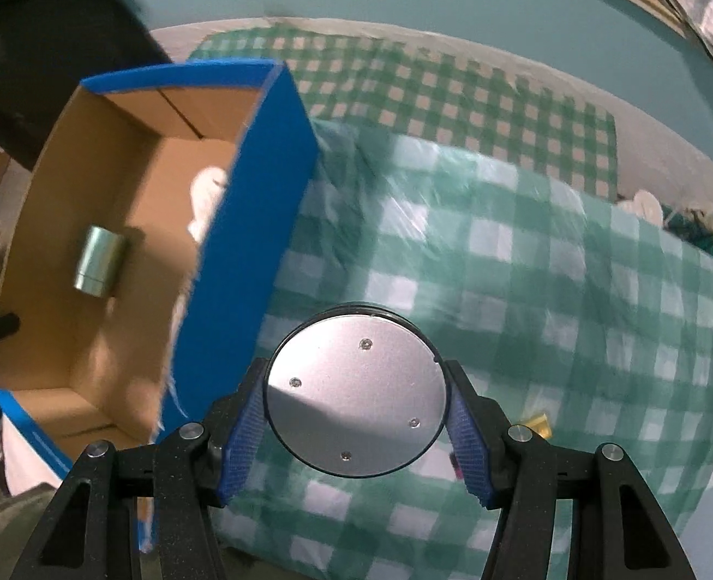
the point at x=138, y=332 or the round silver disc farther away ... The point at x=138, y=332
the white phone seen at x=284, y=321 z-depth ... No white phone visible
less depth (the point at x=408, y=3 vs the point at x=607, y=379) ... The point at x=607, y=379
cardboard box visible ... Yes
